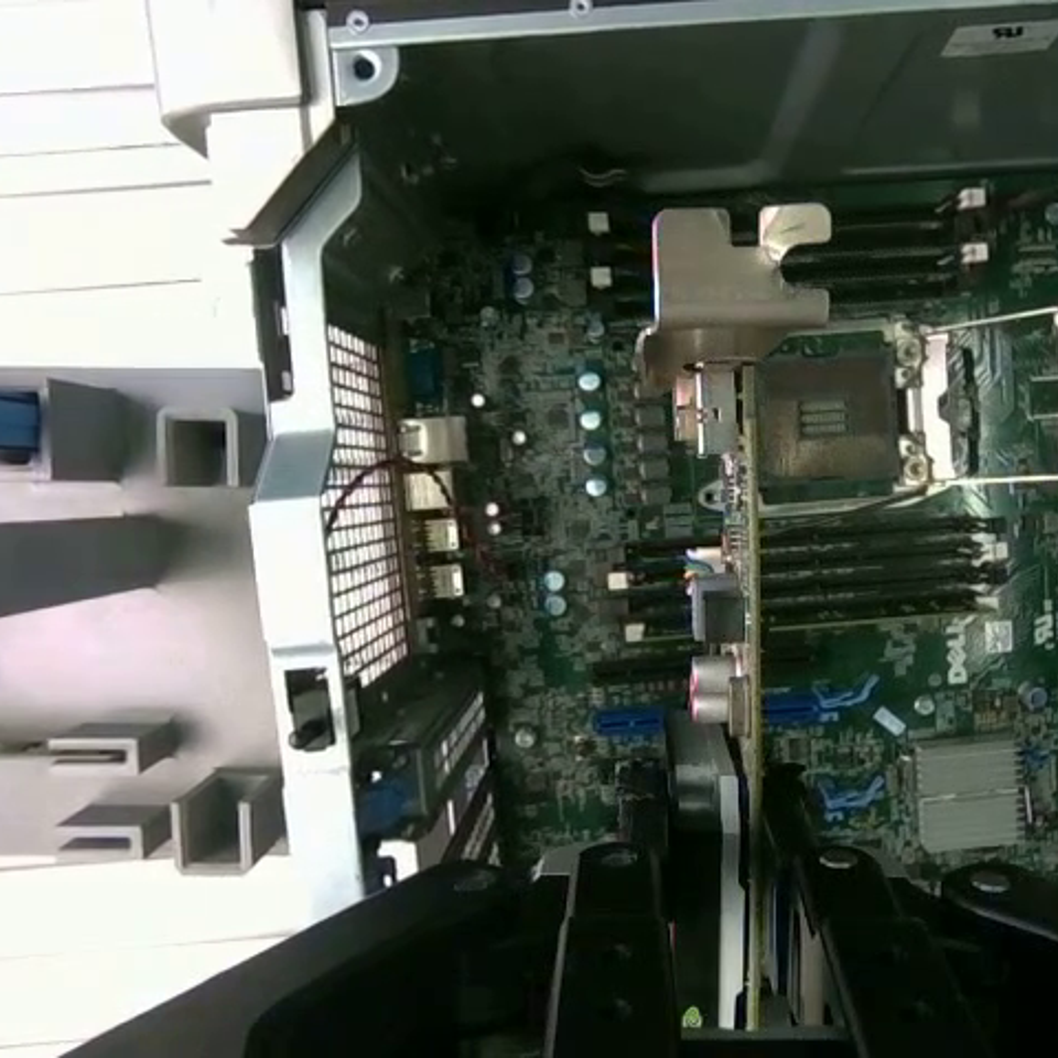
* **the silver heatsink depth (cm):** 35
